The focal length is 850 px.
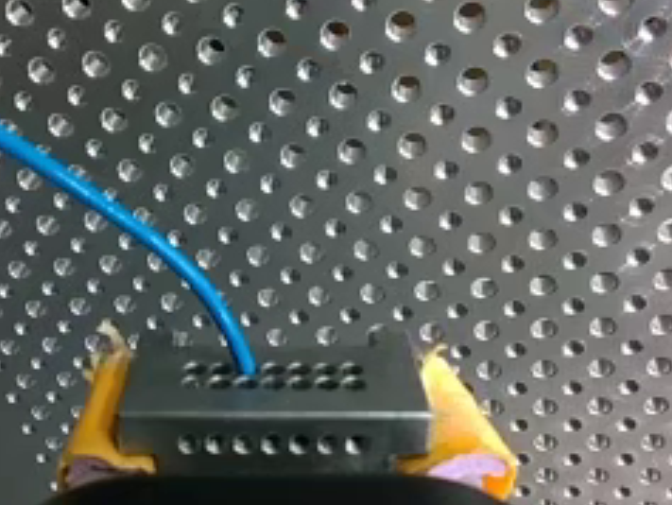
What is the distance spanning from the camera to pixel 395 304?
32.4 centimetres

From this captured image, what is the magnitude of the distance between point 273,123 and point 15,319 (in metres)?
0.149

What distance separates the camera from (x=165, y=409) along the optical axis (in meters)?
0.112

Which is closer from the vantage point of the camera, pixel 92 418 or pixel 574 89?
pixel 92 418

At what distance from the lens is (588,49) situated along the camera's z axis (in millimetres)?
262

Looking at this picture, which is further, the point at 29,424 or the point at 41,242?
the point at 29,424

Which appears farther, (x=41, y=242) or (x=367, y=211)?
(x=41, y=242)

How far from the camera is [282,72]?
0.275 meters

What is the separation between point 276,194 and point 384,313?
2.53 inches

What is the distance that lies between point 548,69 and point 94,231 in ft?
0.560

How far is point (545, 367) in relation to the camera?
1.105ft

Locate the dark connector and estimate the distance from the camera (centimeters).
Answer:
(273, 441), 11.5 centimeters

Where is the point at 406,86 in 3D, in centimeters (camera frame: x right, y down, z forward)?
(2.2, -5.3, 27.8)

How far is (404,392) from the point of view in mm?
117

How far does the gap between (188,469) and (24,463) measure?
328 mm

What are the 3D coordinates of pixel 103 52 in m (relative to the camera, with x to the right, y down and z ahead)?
(-0.076, -0.066, 0.277)

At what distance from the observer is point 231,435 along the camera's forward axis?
0.112 m

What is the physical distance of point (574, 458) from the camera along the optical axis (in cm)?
36.5
